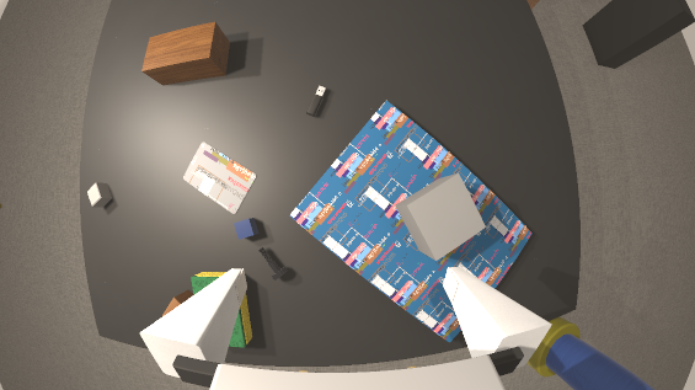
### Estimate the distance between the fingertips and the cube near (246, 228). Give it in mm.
approximately 189 mm

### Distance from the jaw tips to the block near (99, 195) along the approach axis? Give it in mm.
approximately 168 mm

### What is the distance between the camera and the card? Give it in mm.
approximately 324 mm

